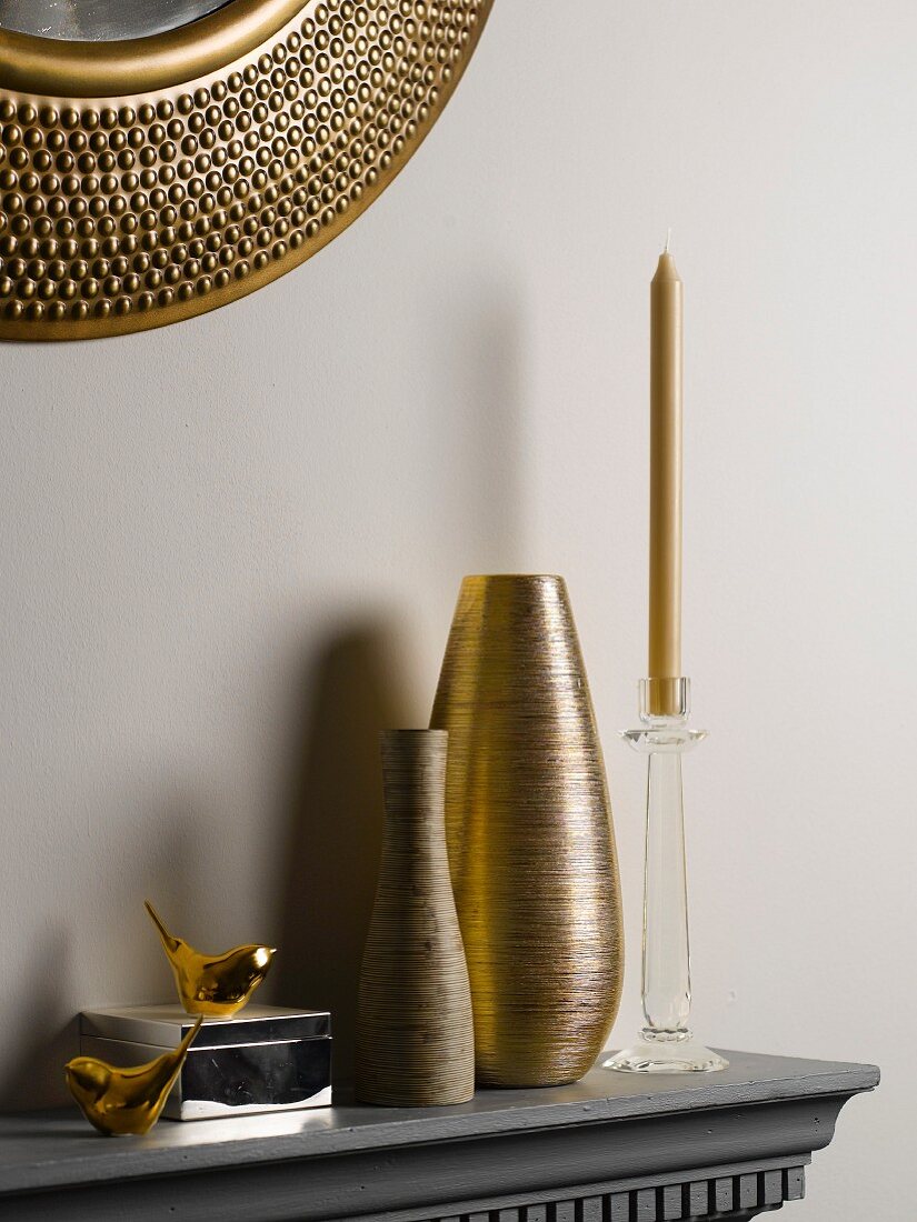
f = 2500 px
Q1. What's the distance from my viewpoint to point (258, 471), in cm? Return JSON.
A1. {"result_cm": 162}

Q2. Is the tall gold ribbed vase near (529, 834) nearer than 200 centimeters to the camera or not? Return JSON.
A2. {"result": true}

Q3. How far away does the beige taper candle sit from the point where this was shot, in cm? Return JSON.
A3. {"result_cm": 167}

Q4. Which has the larger depth value, point (714, 289) or the silver metal box? Return JSON.
A4. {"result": "point (714, 289)"}

Q5. If you stretched a string from point (258, 471) straight to the glass candlestick near (665, 891), how long would it be, in cm? Return JSON.
A5. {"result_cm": 39}

Q6. how far is the beige striped vase near (415, 942) from the silver metal box near (221, 1058) in real life
Report lengths in cm. Return JSON.
A6. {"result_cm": 14}

